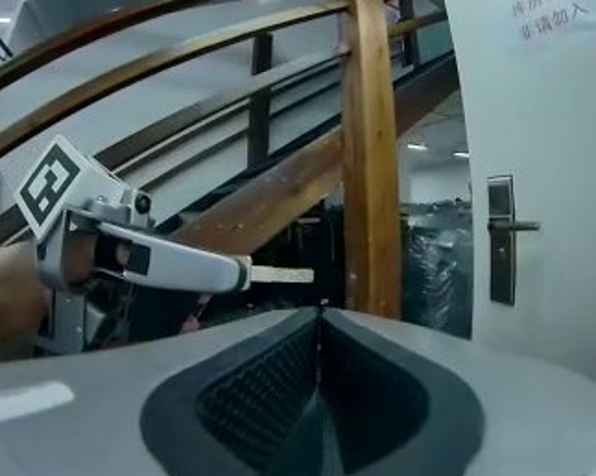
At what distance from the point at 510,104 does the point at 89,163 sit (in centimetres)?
83.2

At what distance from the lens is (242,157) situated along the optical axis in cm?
217.8

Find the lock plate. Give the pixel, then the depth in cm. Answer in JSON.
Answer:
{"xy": [502, 240], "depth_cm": 62.4}

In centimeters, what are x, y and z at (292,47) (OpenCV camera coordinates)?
(-8.2, -166.8, 209.1)

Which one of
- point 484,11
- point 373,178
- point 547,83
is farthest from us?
point 373,178

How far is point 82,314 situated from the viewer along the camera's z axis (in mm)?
180

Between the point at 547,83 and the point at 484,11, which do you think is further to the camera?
the point at 484,11

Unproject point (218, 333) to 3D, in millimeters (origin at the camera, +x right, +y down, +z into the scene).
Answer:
(-28, 33, 97)

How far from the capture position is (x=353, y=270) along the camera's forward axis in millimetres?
1051

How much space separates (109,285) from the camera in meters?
0.190

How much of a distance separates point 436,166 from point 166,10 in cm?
335.6

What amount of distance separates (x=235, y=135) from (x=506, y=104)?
1.967 meters

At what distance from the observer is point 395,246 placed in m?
0.995

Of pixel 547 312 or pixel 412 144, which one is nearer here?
pixel 547 312

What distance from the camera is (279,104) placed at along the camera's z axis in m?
2.133

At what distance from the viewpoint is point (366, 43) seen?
85.6 cm

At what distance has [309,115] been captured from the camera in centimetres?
223.5

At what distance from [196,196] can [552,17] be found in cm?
222.9
